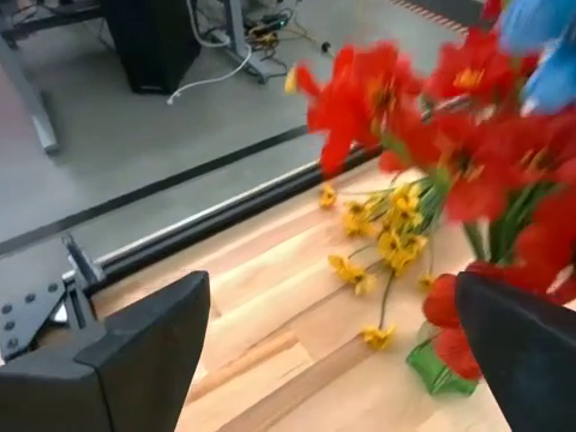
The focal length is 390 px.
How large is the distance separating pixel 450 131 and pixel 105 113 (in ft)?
8.035

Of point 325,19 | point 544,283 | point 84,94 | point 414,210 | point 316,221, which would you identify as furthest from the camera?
point 325,19

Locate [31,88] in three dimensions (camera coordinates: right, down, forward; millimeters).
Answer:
(-1325, -661, 2039)

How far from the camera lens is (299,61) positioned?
8.374 ft

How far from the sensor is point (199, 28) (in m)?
2.671

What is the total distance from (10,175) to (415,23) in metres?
2.813

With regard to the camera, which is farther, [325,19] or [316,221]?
[325,19]

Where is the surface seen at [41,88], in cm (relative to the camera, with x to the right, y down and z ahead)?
(-153.7, -79.7, 245.7)

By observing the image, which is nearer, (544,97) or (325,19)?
(544,97)

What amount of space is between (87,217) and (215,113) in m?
0.894

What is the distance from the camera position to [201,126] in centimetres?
211.1

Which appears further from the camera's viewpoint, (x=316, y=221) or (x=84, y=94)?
(x=84, y=94)

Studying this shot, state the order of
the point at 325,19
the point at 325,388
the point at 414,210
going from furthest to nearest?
the point at 325,19 → the point at 414,210 → the point at 325,388

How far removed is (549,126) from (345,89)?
0.063m

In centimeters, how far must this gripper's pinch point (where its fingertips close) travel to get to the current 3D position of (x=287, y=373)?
25.7

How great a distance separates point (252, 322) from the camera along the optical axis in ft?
1.221

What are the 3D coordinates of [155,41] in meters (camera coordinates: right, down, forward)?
(-0.721, -0.951, 2.136)

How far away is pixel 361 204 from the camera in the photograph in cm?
43.9

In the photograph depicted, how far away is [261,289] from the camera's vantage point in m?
0.396

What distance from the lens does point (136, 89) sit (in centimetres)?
234.8

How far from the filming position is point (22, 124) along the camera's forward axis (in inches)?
87.23

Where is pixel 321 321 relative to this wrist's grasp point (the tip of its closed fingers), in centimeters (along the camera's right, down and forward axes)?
(1.8, 8.0, 26.0)

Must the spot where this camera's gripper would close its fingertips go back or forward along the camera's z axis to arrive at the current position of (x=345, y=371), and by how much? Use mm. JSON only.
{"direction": "forward", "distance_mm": 226}

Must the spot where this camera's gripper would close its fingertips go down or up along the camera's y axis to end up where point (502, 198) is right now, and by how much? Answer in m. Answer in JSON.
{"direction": "up", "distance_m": 0.025}

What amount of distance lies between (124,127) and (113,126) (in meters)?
0.066

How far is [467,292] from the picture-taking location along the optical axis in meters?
0.100

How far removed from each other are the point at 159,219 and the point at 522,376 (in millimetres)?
1705
